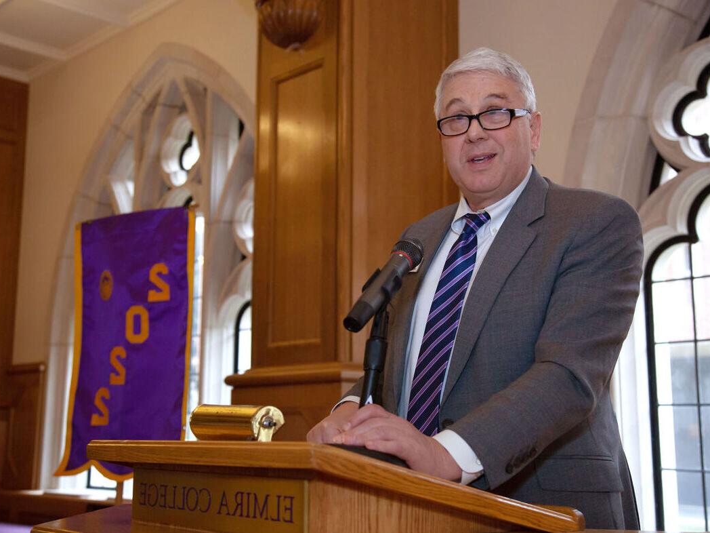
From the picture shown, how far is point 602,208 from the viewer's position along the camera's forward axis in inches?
65.6

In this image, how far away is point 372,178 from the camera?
3604 millimetres

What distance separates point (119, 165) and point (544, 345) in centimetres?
536

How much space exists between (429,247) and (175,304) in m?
3.16

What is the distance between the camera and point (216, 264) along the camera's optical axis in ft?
18.1

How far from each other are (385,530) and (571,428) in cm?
60

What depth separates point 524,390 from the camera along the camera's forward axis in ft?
4.71

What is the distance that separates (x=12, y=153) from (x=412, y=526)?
6.72 meters

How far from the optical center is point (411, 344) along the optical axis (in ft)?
6.02

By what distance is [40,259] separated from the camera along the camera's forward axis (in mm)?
6803

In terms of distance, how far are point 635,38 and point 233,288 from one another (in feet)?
9.40

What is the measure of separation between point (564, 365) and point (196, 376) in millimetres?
4437

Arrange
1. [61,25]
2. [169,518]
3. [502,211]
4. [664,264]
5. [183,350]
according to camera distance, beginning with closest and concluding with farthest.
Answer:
1. [169,518]
2. [502,211]
3. [664,264]
4. [183,350]
5. [61,25]

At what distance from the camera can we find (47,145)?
22.8ft

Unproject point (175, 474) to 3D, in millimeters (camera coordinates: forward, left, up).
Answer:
(1300, 262, -304)

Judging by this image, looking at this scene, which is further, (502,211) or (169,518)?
(502,211)

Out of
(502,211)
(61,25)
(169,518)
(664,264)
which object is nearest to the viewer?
(169,518)

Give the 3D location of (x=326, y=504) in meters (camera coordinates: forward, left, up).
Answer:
(1.07, 0.03, -0.29)

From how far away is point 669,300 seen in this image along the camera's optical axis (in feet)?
11.2

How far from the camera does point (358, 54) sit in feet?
11.9

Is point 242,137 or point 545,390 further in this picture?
point 242,137

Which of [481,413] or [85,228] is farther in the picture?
[85,228]

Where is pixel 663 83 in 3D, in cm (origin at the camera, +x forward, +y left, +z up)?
(336, -117, 69)
